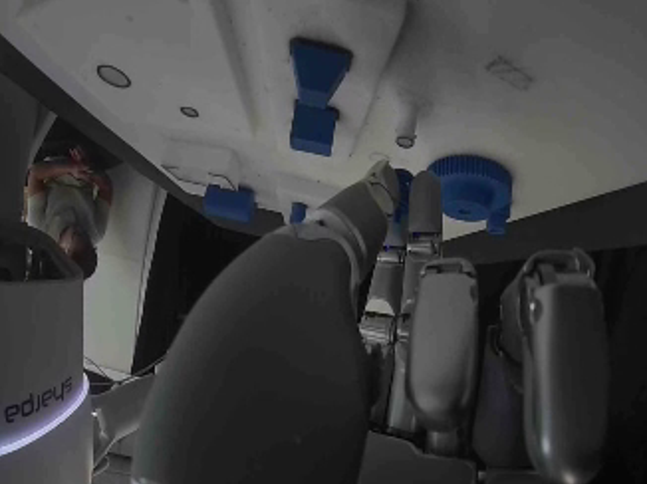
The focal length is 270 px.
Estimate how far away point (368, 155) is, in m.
0.175
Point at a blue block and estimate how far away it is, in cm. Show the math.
Position in the image: (320, 68)
Endpoints: (309, 103), (323, 43)
Size in the image = √((323 − 309)² + (103 − 43)²) = 62 px
Physical size ≈ 1.9 cm
Depth = focal length × physical size / size in the image = 270 × 1.9 / 62 = 8.3 cm
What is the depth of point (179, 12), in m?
0.073
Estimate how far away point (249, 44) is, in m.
0.100
